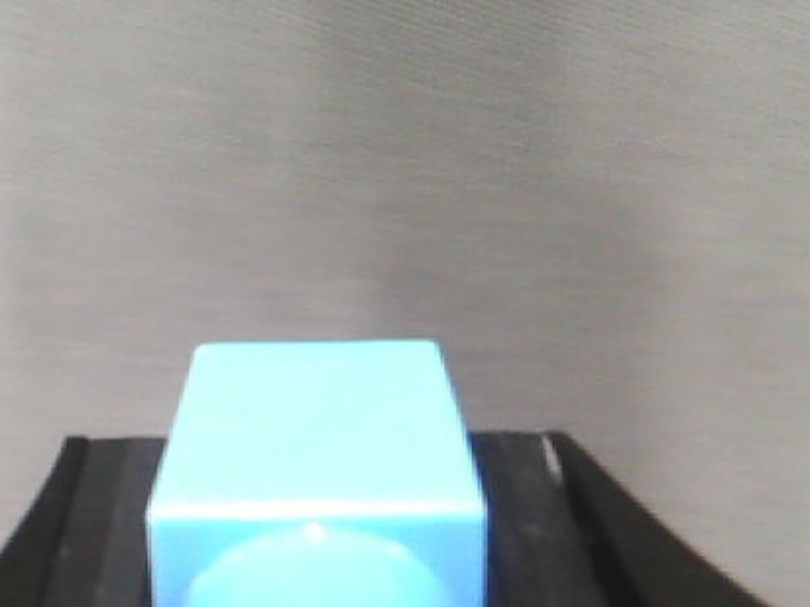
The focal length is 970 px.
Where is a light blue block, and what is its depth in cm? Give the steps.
Location: (319, 511)
Edge pixels: (150, 544), (484, 544)
Apparent span = 484 − 150 = 334 px
True span ≈ 2.8 cm
Distance = focal length × true span / apparent span = 970 × 2.8 / 334 = 8.1 cm
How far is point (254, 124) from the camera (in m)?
0.210
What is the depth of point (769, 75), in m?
0.198
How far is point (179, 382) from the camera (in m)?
0.216
